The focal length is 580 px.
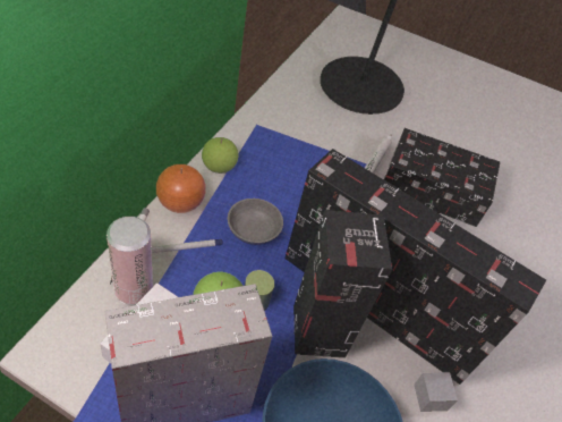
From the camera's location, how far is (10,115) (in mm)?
879

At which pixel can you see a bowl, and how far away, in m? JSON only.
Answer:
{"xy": [255, 221], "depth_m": 0.907}

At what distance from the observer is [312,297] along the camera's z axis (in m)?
0.69

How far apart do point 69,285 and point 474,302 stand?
3.103 feet

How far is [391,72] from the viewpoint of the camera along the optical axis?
3.883 feet

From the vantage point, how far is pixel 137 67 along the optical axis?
45.24 inches

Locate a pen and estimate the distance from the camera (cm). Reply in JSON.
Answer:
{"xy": [186, 245], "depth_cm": 85.3}

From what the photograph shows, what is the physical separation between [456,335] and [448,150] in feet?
1.19

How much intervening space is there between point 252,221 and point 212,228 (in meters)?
0.06

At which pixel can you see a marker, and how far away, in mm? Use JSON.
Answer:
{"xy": [379, 154], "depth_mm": 1024}

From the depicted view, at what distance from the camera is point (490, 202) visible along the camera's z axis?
3.044 feet

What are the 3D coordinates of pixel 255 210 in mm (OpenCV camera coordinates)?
(-40, -1, 913)

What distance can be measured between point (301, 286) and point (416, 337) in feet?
0.55

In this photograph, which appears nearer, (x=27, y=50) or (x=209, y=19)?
(x=27, y=50)

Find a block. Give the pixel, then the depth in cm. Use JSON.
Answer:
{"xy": [435, 393], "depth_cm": 74.1}

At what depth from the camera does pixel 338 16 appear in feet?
4.33

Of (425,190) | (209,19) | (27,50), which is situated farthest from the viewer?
(209,19)

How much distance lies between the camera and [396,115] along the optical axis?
3.700 feet

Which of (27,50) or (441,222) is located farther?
(27,50)

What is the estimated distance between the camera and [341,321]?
2.336 ft

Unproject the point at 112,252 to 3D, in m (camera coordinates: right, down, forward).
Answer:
(-0.205, 0.050, 0.700)
